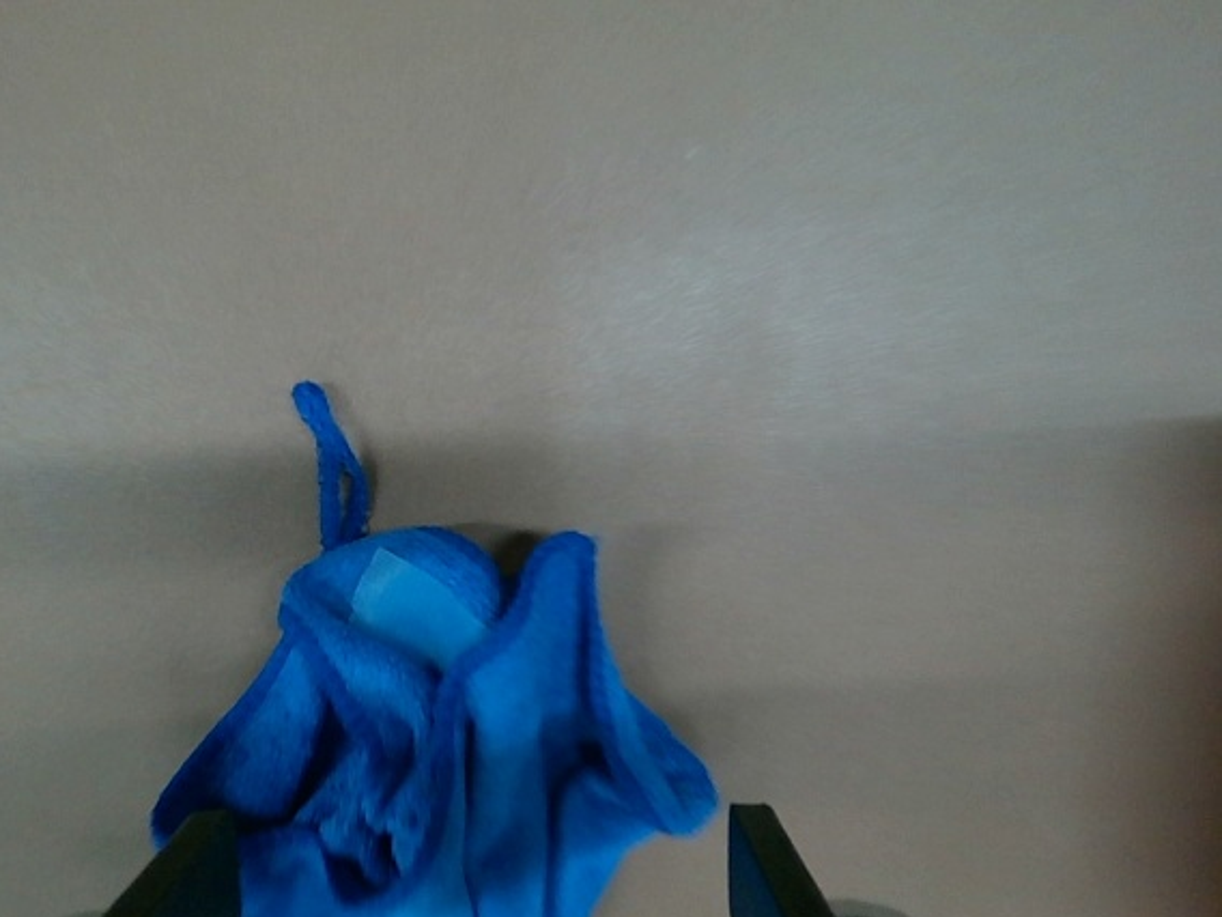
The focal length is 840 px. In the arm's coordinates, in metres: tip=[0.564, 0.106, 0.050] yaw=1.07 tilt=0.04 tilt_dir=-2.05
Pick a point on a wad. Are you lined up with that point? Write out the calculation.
Wad: at (424, 810)
Where the gripper would land: (495, 760)
Offset right in the image ≈ -0.017 m
Offset up in the image ≈ -0.011 m
Image right, in the arm's axes = (cos(yaw), sin(yaw)) = (cos(1.07), sin(1.07)) = (0.480, 0.877)
Image up, in the arm's axes = (-sin(yaw), cos(yaw)) = (-0.877, 0.480)
Move = offset right · image right + offset up · image up = -0.017 · (0.480, 0.877) + (-0.011) · (-0.877, 0.480) = (0.001, -0.020) m
Goal = tip + move = (0.564, 0.106) + (0.001, -0.020) = (0.565, 0.086) m
Distance to move = √(0.001² + (-0.020)²) = 0.02002 m
Lined up (within 0.02 m)? 0.02002 ≥ 0.02, so no
